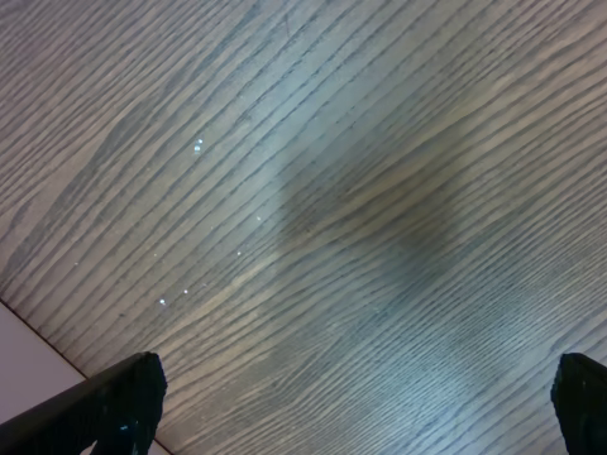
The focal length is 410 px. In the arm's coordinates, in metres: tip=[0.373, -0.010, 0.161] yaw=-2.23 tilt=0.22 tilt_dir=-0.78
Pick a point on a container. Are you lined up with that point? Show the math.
Container: at (3, 372)
Where the gripper would land: (346, 226)
Error right in the picture ≈ -0.202 m
Error up in the picture ≈ -0.082 m
Picture right, in the arm's axes = (cos(yaw), sin(yaw)) = (cos(-2.23), sin(-2.23)) = (-0.612, -0.790)
Picture up, in the arm's axes = (-sin(yaw), cos(yaw)) = (0.790, -0.612)
Move = error right * picture right + error up * picture up = -0.202 * (-0.612, -0.790) + (-0.082) * (0.790, -0.612) = (0.059, 0.210) m
Goal = tip + move = (0.373, -0.010) + (0.059, 0.210) = (0.432, 0.200) m
Distance to move = sqrt(0.059^2 + 0.210^2) = 0.218 m
Lined up (within 0.02 m)? 0.218 >= 0.02, so no
